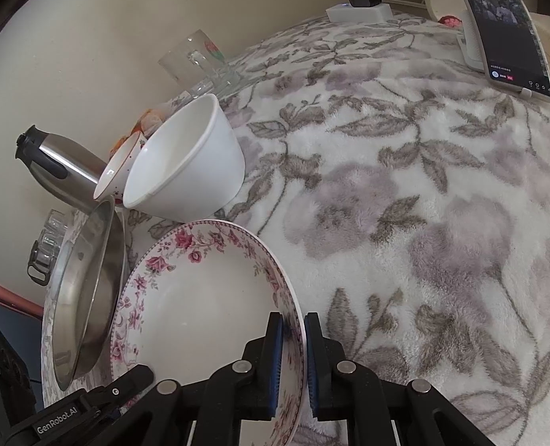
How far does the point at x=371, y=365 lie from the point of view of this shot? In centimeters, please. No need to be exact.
About 10 cm

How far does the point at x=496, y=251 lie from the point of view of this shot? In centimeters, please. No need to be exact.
About 9 cm

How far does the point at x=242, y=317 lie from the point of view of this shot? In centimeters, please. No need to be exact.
About 14 cm

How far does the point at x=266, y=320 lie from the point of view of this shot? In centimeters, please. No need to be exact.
About 13 cm

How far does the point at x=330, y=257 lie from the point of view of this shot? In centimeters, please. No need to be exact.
About 13 cm

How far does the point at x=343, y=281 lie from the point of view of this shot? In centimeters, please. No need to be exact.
About 12 cm

